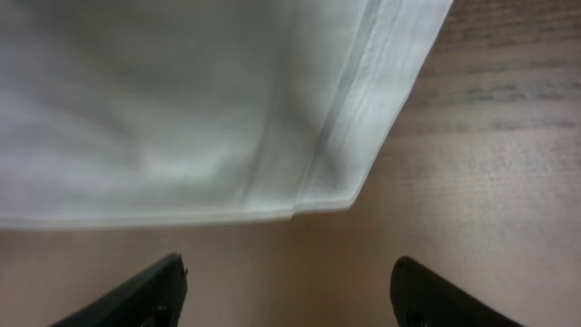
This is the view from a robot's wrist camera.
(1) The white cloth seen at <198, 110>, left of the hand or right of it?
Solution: left
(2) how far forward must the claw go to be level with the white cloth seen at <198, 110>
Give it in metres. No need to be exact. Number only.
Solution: 0.03
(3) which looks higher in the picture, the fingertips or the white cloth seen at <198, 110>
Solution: the white cloth seen at <198, 110>
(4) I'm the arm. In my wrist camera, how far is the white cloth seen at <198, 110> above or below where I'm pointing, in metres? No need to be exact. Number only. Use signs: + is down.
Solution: -0.04
